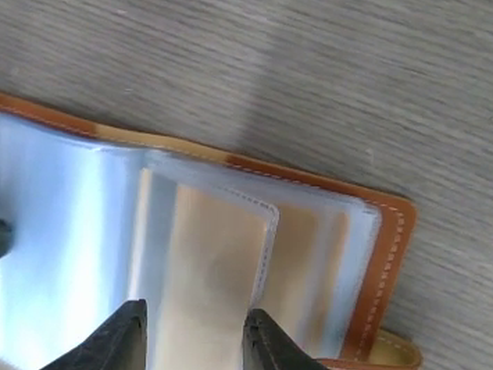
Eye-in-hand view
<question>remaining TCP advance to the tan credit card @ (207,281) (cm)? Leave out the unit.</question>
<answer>1.3</answer>
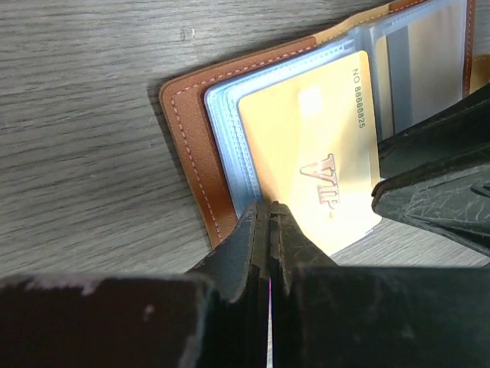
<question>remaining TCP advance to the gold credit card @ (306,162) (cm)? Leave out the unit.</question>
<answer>1.5</answer>
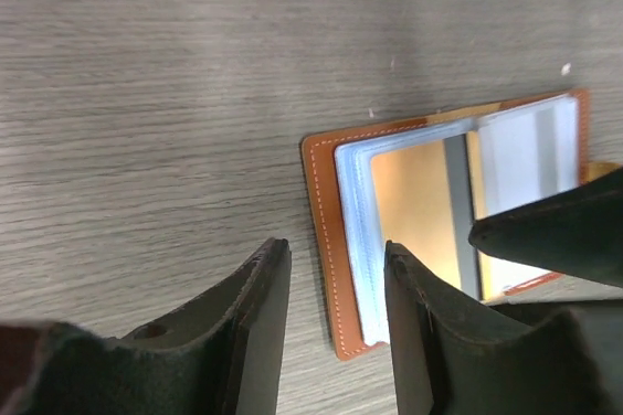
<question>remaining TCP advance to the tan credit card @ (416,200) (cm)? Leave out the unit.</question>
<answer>4.1</answer>
